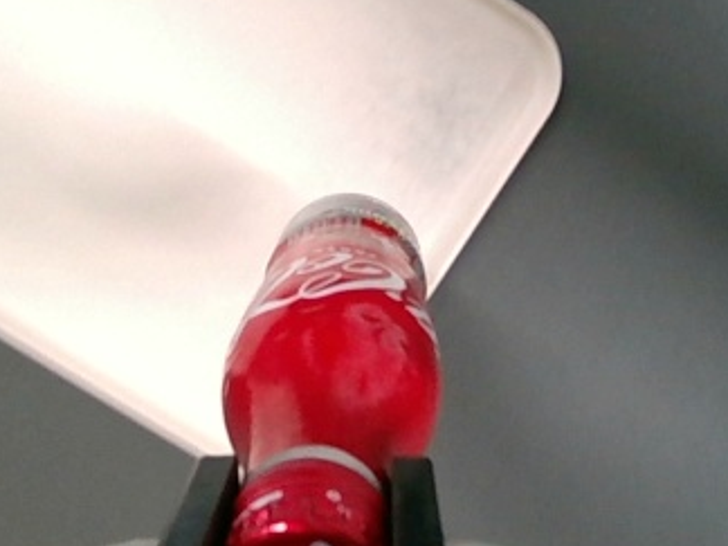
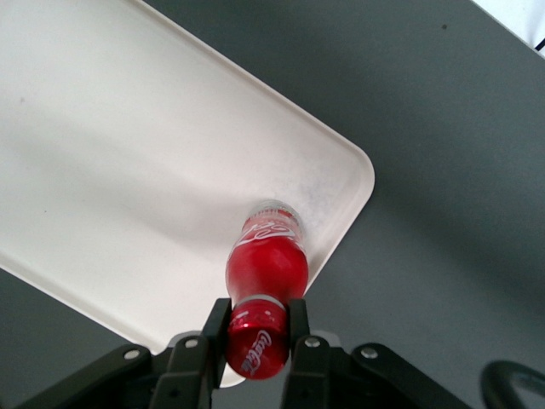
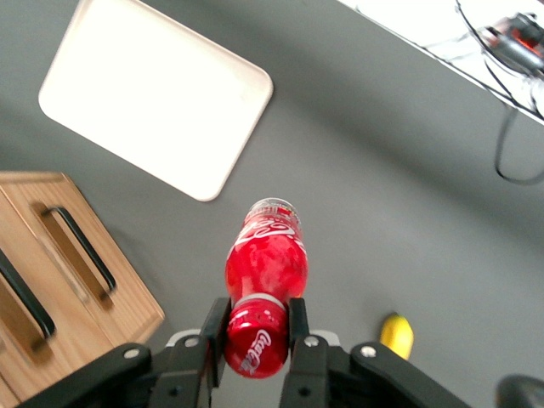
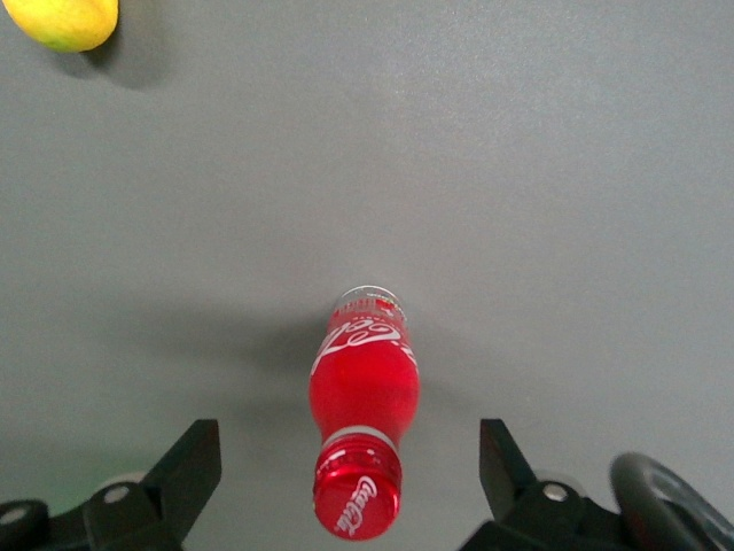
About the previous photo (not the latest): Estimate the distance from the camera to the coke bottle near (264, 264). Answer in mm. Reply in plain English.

The coke bottle near (264, 264) sits about 163 mm away.

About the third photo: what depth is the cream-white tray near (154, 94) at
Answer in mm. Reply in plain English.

It's 608 mm away.

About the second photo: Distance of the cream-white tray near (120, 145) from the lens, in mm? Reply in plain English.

Close to 297 mm.

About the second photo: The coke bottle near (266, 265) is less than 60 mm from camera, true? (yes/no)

No

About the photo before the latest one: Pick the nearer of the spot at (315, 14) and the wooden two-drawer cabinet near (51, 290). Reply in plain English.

The wooden two-drawer cabinet near (51, 290), by the look of it.

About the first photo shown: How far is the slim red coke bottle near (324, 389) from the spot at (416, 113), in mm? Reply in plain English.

Straight line: 282 mm.

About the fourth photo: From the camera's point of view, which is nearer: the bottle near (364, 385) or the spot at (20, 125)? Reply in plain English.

Going with the bottle near (364, 385).

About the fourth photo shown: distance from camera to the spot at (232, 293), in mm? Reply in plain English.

304 mm.

